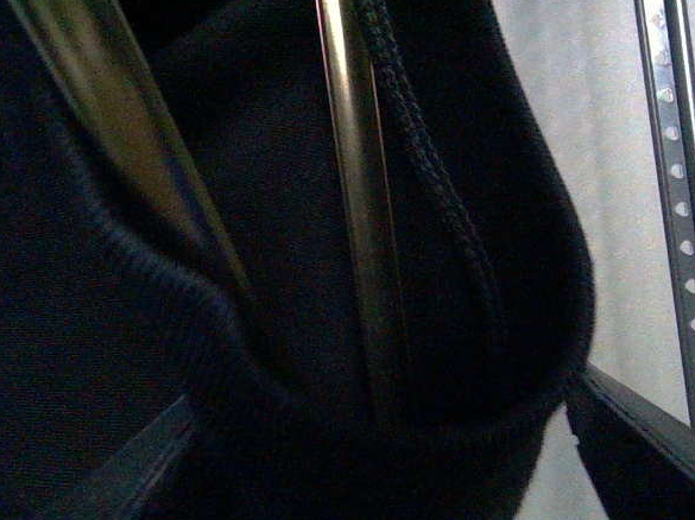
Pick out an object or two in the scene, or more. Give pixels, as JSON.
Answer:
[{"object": "collar", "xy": [528, 201]}, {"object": "shirt", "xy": [271, 329]}, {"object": "rail", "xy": [683, 214]}]

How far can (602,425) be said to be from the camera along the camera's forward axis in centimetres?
8.4

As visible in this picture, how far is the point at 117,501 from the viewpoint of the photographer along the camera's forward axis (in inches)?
2.49

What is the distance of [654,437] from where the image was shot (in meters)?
0.07

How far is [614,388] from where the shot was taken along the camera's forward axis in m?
0.08

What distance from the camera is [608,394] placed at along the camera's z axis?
83 millimetres

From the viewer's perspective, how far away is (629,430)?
77 mm
